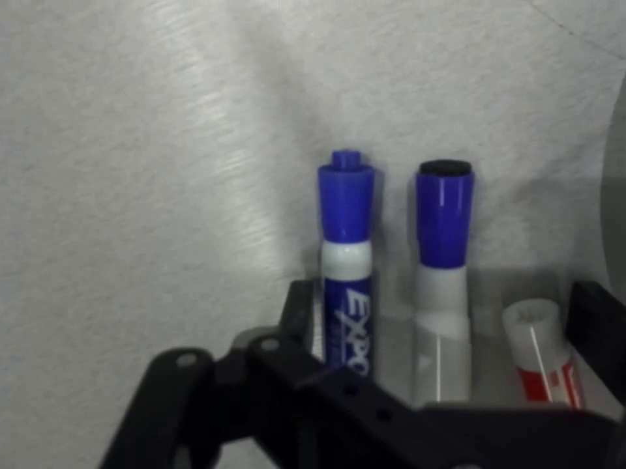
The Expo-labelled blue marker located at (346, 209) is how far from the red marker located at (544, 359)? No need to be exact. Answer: 79 mm
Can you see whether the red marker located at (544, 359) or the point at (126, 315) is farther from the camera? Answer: the point at (126, 315)
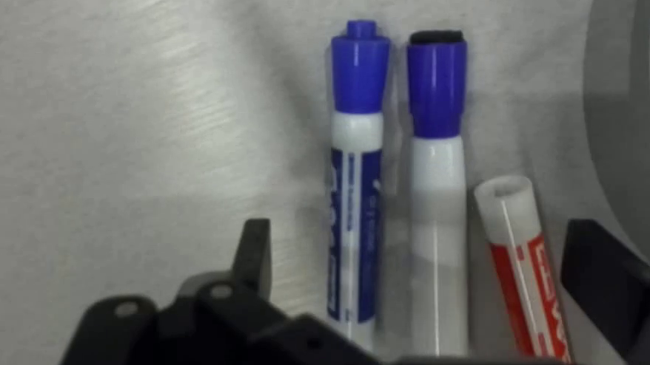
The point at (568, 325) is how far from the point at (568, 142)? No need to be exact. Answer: 74 mm
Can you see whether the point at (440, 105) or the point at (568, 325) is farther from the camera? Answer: the point at (568, 325)
